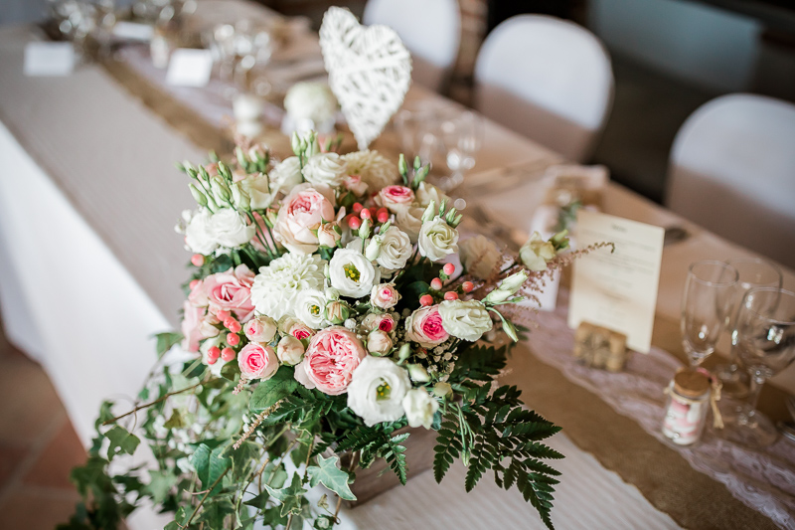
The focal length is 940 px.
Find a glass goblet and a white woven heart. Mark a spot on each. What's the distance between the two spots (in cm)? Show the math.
Glass goblet: at (706, 306), depth ≈ 91.4 cm
White woven heart: at (365, 72), depth ≈ 101.1 cm
Gap in the image plane ≈ 41.6 cm
Depth gap = 101.1 - 91.4 = 9.7 cm
Distance = sqrt(gap in the image plane^2 + depth gap^2) = sqrt(41.6^2 + 9.7^2) = 42.7 cm
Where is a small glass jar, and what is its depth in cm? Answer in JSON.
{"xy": [687, 407], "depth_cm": 89.8}
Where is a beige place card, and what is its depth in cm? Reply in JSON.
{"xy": [617, 276], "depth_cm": 96.8}
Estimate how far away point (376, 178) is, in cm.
84.8
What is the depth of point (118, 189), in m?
1.34
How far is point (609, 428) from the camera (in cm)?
93.6
